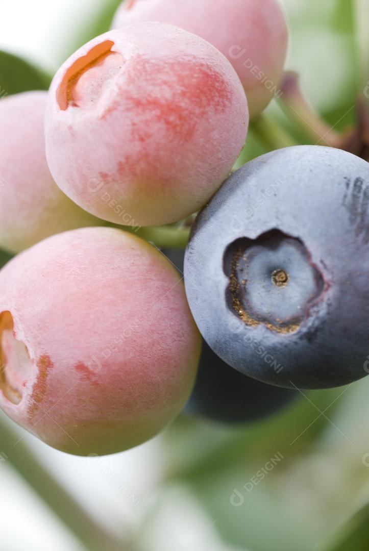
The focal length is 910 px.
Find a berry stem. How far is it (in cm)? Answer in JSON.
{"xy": [305, 113], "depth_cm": 7.1}
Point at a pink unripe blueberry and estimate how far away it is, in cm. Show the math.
Location: (145, 123)
Edge pixels: (69, 196), (221, 54)
Apparent size = √((221 - 69)² + (196 - 54)²) = 208 px
Real size ≈ 1.3 cm
Distance from the camera = focal length · real size / apparent size = 910 · 1.3 / 208 = 5.7 cm
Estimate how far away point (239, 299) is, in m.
0.055
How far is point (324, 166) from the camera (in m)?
0.054
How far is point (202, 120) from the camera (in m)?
0.055
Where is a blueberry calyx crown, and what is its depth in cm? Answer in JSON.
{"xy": [272, 281], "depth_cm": 5.5}
